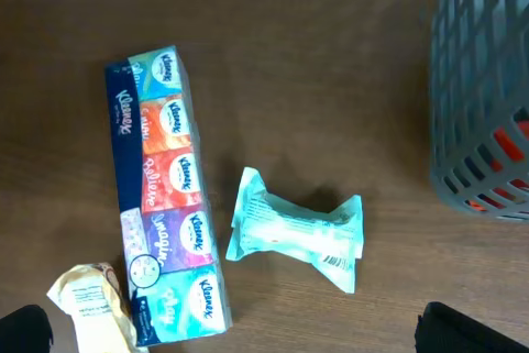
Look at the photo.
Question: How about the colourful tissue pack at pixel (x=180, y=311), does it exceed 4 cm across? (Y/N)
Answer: Y

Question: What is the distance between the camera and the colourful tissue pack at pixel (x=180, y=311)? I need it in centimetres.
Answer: roughly 27.8 cm

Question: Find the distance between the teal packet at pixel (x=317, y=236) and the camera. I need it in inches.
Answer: roughly 11.5 in

